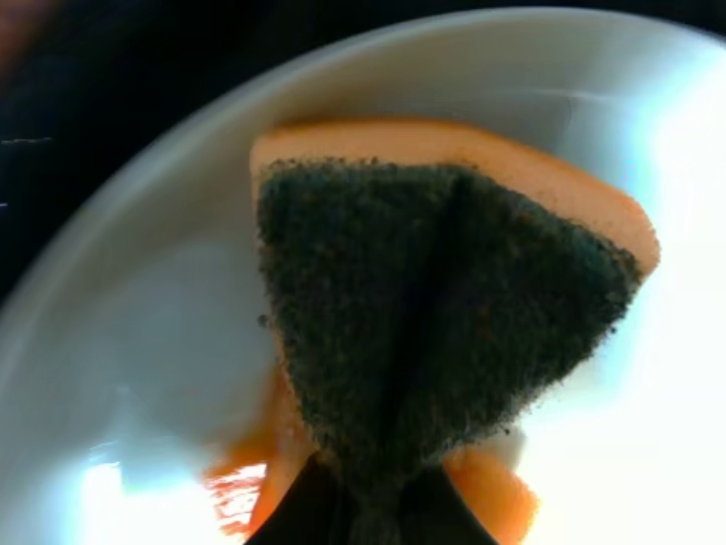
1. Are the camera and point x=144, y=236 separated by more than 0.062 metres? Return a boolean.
True
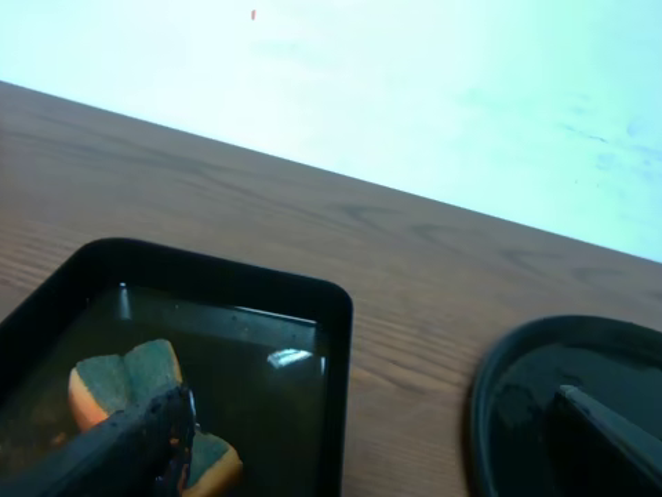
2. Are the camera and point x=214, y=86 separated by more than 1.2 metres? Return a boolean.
False
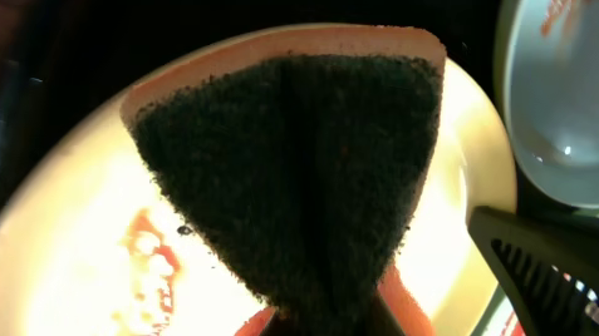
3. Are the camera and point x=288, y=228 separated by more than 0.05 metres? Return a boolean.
True
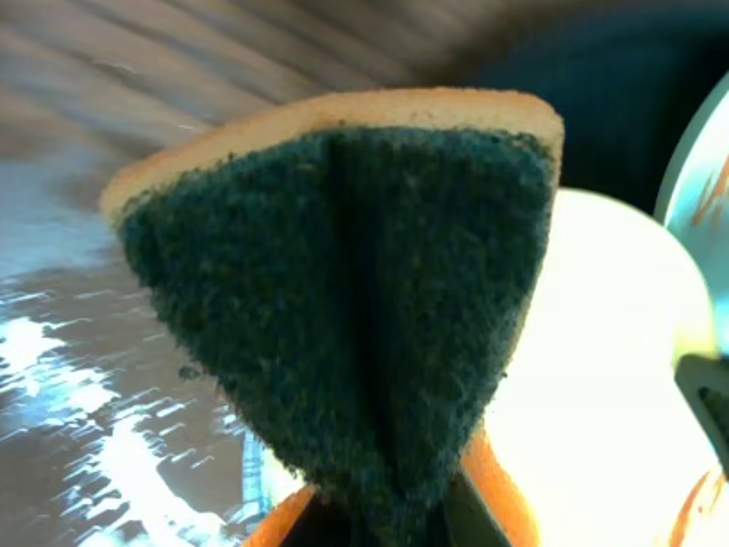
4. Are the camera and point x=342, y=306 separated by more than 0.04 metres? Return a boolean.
True
